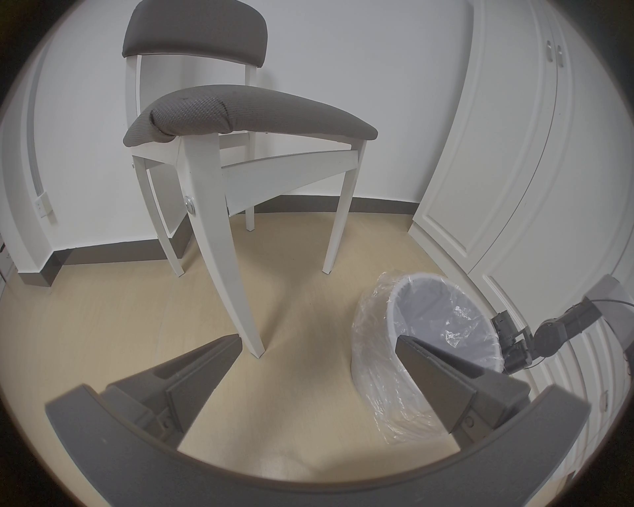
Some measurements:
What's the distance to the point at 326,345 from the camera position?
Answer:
397 mm
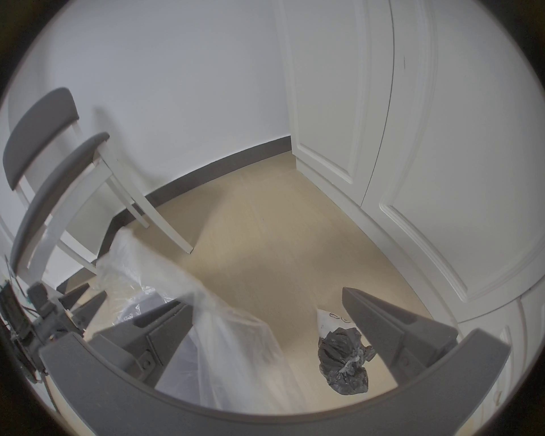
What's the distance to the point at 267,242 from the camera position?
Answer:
462 mm
